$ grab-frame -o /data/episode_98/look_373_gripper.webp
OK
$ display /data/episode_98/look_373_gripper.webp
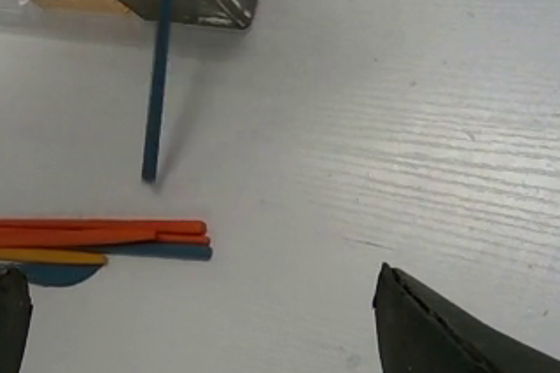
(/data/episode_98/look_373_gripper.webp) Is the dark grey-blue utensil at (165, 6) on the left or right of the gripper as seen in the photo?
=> Left.
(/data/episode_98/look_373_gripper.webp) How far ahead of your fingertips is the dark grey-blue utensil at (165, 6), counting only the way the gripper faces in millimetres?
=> 231mm.
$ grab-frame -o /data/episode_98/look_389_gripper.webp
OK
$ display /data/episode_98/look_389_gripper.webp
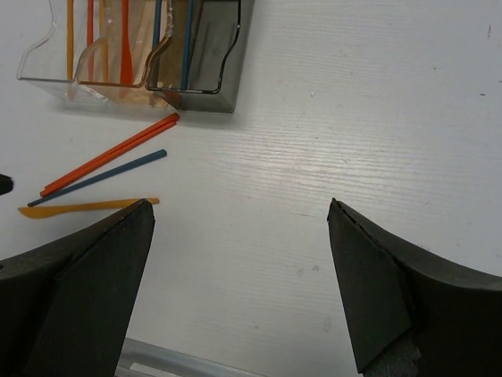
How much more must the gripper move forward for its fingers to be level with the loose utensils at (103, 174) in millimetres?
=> 172mm.
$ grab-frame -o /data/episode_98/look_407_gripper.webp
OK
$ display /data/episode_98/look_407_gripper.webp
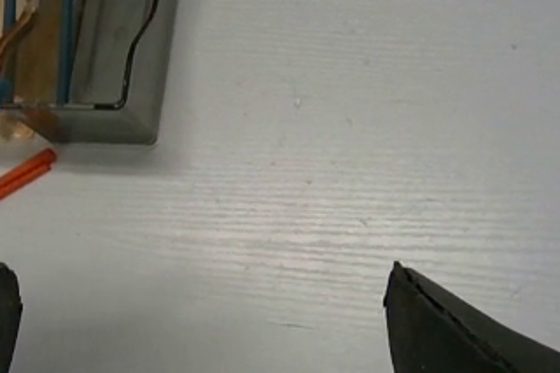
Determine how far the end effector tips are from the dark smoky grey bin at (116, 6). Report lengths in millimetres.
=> 333mm.
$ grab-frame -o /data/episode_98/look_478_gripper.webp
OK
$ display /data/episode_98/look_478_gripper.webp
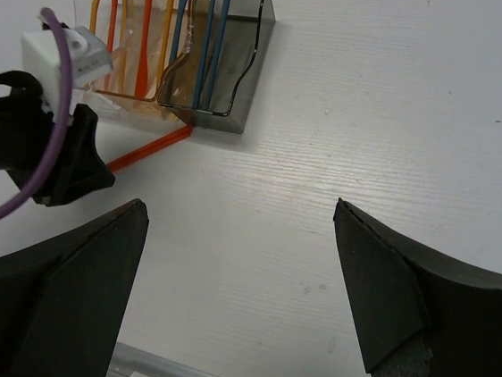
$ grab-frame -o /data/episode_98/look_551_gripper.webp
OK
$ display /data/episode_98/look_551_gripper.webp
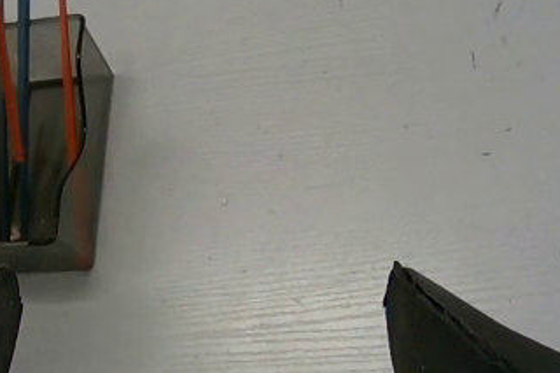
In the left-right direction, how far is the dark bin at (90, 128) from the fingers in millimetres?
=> 86mm left.
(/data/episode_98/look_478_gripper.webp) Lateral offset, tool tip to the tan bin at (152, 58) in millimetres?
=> 119mm left.
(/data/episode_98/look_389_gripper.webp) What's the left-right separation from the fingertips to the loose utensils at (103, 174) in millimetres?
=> 173mm left.
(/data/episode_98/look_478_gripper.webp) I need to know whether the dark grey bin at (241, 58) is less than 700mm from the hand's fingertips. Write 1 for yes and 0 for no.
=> 1
